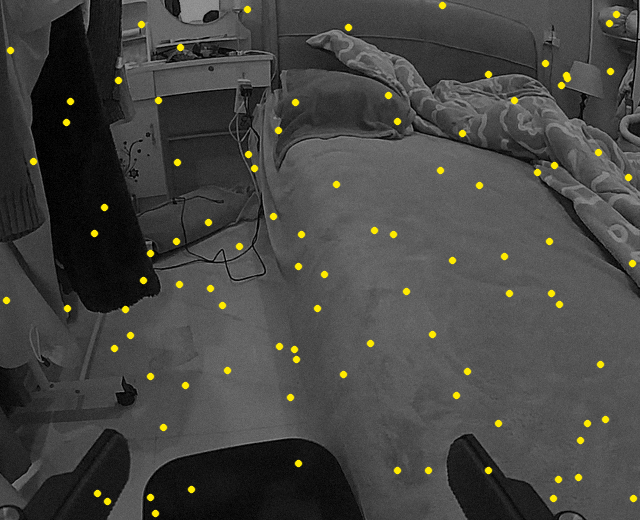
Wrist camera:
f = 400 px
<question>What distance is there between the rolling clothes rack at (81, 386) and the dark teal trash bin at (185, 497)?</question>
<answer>491 millimeters</answer>
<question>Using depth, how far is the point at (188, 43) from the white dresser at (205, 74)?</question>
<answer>283 millimeters</answer>
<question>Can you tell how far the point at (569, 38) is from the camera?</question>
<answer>1897 millimeters</answer>
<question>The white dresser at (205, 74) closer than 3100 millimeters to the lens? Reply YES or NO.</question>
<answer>YES</answer>
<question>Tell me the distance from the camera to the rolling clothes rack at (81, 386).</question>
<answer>725 millimeters</answer>
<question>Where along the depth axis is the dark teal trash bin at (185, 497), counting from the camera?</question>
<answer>394 millimeters</answer>
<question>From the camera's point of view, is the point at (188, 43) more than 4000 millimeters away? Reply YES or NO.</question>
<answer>NO</answer>
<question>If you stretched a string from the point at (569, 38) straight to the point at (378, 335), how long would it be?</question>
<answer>2666 millimeters</answer>
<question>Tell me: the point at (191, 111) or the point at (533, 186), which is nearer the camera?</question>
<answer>The point at (533, 186)</answer>
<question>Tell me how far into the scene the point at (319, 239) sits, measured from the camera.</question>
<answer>635 millimeters</answer>
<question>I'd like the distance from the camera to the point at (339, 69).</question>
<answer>1525 millimeters</answer>
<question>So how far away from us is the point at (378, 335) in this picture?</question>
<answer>390 millimeters</answer>
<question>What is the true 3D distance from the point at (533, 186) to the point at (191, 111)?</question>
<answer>1485 millimeters</answer>
